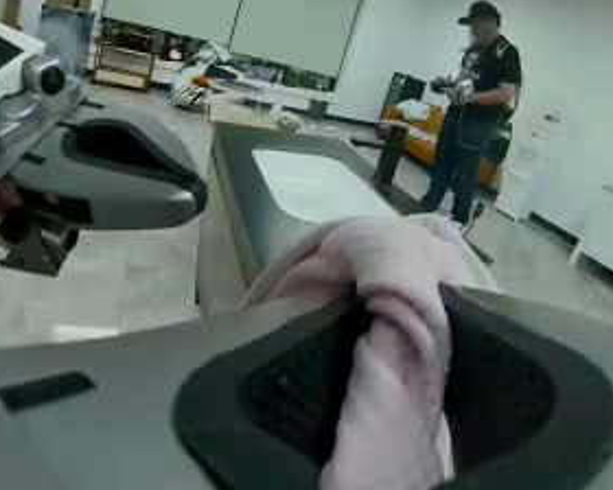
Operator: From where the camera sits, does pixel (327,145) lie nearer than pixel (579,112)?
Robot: Yes.
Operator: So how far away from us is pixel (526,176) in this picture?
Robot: 2.73 m.
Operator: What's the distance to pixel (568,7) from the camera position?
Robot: 2.10 m.
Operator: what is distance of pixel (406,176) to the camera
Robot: 3.47 m.
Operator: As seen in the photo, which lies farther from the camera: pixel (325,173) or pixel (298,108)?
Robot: Pixel (298,108).
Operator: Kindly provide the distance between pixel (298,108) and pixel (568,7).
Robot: 4.07 m.
